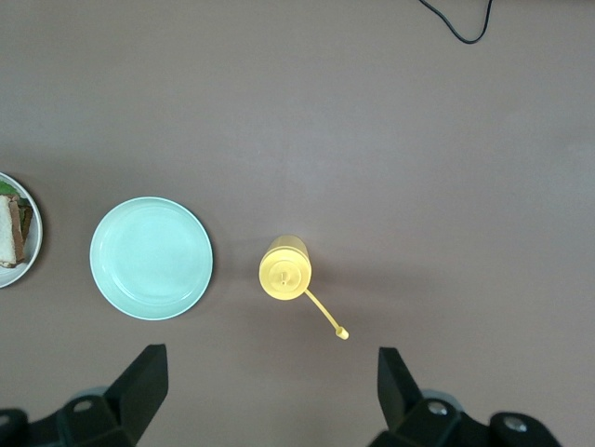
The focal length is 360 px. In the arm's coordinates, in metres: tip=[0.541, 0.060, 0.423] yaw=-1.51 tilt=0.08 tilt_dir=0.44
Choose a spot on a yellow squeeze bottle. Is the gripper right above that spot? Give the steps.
Yellow squeeze bottle: pixel (285, 267)
Where the gripper would land: (295, 266)
Error right in the image ~ -0.010 m
Error up in the image ~ 0.000 m
Image right, in the arm's axes = (cos(yaw), sin(yaw)) = (cos(-1.51), sin(-1.51)) = (0.061, -0.998)
Image up, in the arm's axes = (-sin(yaw), cos(yaw)) = (0.998, 0.061)
Move = error right * image right + error up * image up = -0.010 * (0.061, -0.998) + 0.000 * (0.998, 0.061) = (-0.001, 0.010) m
New position = tip + move = (0.541, 0.060) + (-0.001, 0.010) = (0.540, 0.070) m
Length of the move = sqrt((-0.001)**2 + 0.010**2) = 0.010 m
Lined up (within 0.02 m)? 0.010 < 0.02, so yes
